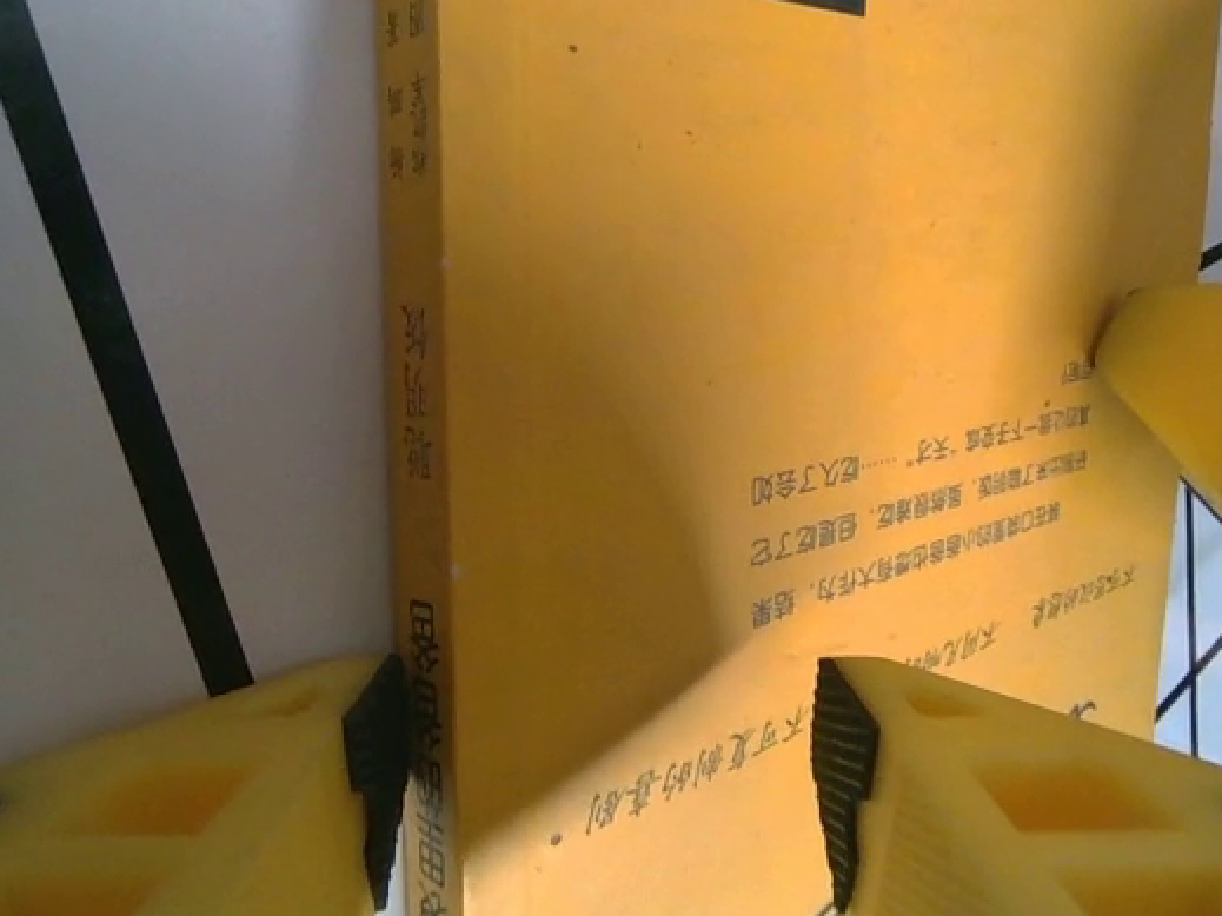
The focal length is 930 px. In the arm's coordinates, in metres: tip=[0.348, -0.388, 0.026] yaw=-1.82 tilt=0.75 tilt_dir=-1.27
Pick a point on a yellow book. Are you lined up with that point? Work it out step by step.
Yellow book: at (799, 102)
Spot straight below the gripper: (612, 700)
Offset right in the picture ≈ 0.022 m
Offset up in the picture ≈ 0.060 m
Picture right, in the arm's axes = (cos(yaw), sin(yaw)) = (cos(-1.82), sin(-1.82)) = (-0.247, -0.969)
Picture up, in the arm's axes = (-sin(yaw), cos(yaw)) = (0.969, -0.247)
Move = offset right × picture right + offset up × picture up = 0.022 × (-0.247, -0.969) + 0.060 × (0.969, -0.247) = (0.053, -0.036) m
Target = tip + move = (0.348, -0.388) + (0.053, -0.036) = (0.401, -0.424) m
Length of the move = √(0.053² + (-0.036)²) = 0.064 m
Lined up (within 0.02 m)? 0.064 ≥ 0.02, so no
